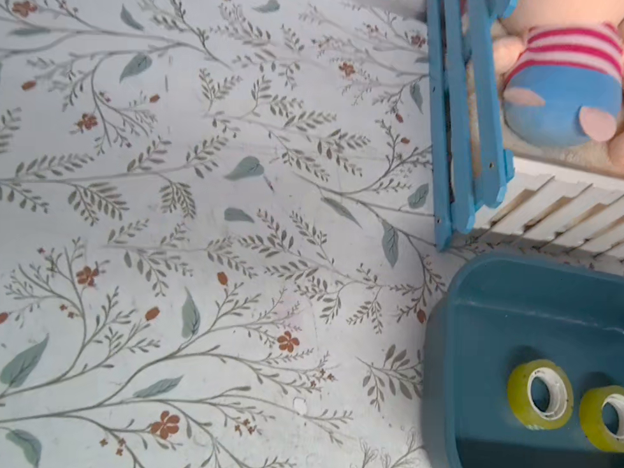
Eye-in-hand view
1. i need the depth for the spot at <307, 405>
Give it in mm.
293 mm
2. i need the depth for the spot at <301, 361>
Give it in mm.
304 mm
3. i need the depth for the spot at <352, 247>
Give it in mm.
343 mm
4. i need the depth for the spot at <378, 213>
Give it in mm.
358 mm
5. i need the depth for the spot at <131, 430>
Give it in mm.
274 mm
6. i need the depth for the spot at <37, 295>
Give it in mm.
297 mm
